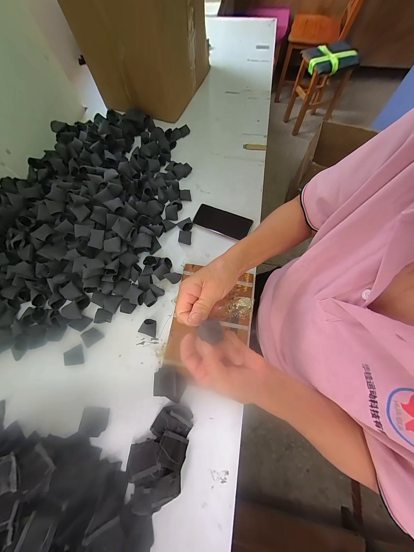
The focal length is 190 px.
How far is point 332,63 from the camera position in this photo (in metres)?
1.238

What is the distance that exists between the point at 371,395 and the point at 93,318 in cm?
52.1

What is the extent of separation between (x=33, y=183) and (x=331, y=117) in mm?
2352

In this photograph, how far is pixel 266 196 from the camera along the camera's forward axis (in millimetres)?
1486

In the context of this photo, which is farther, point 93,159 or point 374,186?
point 93,159

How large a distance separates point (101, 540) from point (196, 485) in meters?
0.165

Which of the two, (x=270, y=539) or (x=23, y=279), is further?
(x=270, y=539)

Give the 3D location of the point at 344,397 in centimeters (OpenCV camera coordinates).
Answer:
(15.7, 13.9, 21.3)

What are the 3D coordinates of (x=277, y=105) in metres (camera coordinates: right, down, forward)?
(0.683, -1.654, 1.817)

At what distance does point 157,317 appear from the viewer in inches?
18.11

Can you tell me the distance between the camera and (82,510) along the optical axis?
12.48 inches

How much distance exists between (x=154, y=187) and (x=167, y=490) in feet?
2.298

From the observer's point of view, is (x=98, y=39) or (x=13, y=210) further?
(x=98, y=39)

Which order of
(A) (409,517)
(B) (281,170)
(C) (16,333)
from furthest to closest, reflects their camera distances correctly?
(B) (281,170) → (C) (16,333) → (A) (409,517)

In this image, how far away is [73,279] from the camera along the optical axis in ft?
1.508

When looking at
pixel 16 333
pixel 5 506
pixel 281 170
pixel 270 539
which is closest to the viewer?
pixel 5 506

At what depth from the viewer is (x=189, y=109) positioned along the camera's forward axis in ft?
2.318

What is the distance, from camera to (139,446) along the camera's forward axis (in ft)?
1.180

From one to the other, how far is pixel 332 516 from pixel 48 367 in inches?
55.23

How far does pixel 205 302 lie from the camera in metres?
0.231

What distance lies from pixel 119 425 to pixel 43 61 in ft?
3.343

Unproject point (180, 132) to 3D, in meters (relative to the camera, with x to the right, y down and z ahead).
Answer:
(-0.093, -0.495, 0.647)

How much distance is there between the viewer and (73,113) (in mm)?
684
